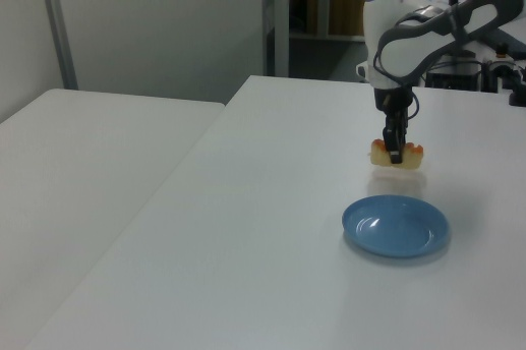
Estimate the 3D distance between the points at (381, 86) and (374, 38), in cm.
10.1
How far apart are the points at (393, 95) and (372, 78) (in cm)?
5.3
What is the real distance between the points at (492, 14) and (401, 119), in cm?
34.4
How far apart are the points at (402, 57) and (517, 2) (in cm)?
19.4
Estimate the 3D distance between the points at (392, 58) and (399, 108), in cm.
19.5
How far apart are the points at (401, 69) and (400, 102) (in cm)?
17.4
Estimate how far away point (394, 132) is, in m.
1.27
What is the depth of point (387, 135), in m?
1.28
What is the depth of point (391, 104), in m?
1.27
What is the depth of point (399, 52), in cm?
107.9
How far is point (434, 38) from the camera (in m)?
1.04
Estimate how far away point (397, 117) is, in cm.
128.4
